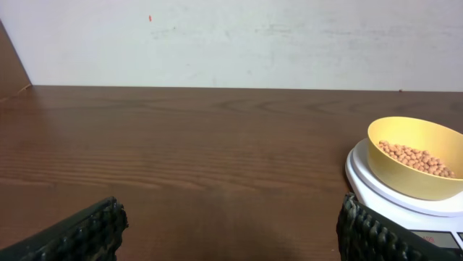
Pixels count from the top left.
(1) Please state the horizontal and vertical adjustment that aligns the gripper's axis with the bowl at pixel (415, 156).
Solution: right 23.9 cm, down 9.3 cm
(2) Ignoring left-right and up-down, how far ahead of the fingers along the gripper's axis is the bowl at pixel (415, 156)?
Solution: 18.9 cm
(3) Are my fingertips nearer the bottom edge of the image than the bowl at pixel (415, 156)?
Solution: yes
